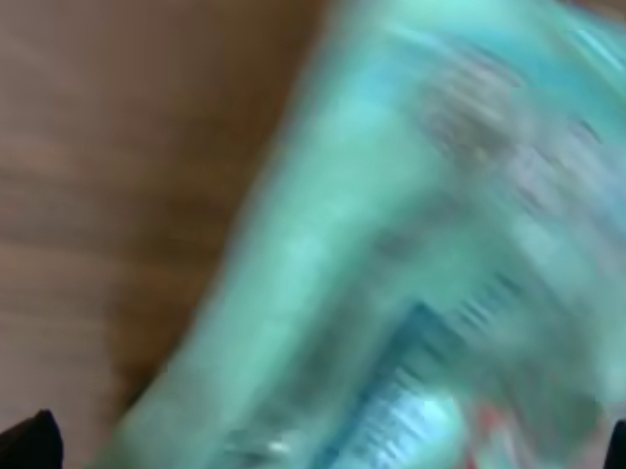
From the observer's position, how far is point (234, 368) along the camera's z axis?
0.316ft

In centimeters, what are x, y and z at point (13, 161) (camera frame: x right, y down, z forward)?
(-5.2, -1.3, 10.1)

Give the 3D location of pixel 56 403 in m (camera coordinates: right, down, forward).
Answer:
(-0.051, 0.033, 0.116)

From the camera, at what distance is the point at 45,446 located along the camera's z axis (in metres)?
0.09

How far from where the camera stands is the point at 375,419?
10.1cm

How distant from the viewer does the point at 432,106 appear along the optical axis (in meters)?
0.09

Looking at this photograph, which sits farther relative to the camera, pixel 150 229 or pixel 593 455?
pixel 593 455

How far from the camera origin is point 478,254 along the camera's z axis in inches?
3.90

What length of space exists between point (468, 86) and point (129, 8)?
0.06 meters

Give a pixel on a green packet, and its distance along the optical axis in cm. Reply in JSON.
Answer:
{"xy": [484, 238], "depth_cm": 9.8}

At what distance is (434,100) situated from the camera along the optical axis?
8.9 centimetres

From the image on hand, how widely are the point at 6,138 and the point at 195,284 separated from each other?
0.135 feet

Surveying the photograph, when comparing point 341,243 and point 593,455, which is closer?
point 341,243

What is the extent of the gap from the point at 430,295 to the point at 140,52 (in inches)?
2.52

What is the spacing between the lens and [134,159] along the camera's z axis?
103 millimetres

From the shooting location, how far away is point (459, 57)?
88 millimetres
